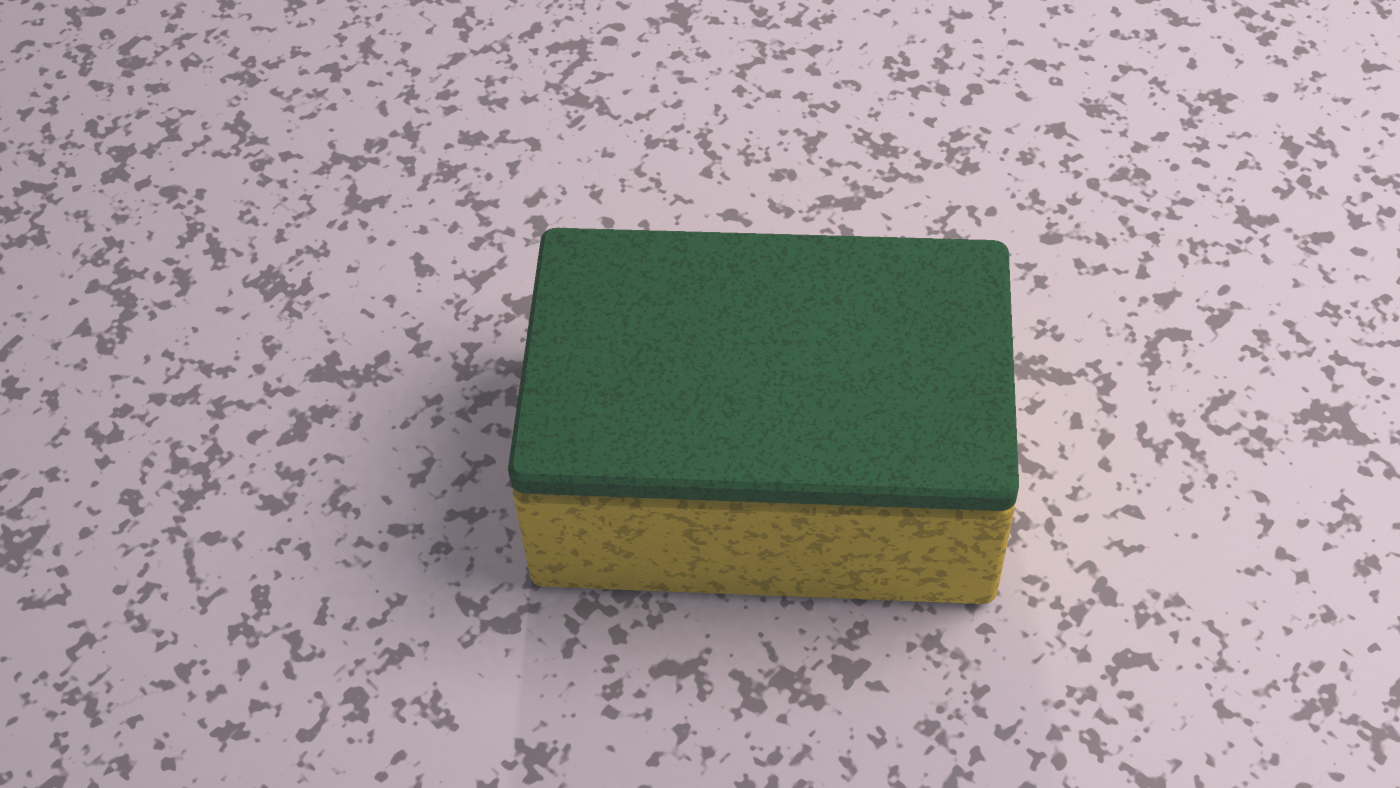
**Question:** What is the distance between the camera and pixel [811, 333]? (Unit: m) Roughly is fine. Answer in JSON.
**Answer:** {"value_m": 0.34}

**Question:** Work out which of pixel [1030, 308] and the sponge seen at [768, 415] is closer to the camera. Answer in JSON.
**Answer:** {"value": "sponge seen at [768, 415]"}

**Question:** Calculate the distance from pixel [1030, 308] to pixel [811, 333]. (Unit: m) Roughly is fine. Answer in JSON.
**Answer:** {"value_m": 0.07}

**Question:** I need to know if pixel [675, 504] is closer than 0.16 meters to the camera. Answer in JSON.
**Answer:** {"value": false}

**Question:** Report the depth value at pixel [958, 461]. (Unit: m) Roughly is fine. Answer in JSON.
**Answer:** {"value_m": 0.32}

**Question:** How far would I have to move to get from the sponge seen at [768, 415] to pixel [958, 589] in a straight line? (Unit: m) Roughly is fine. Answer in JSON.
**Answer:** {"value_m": 0.05}

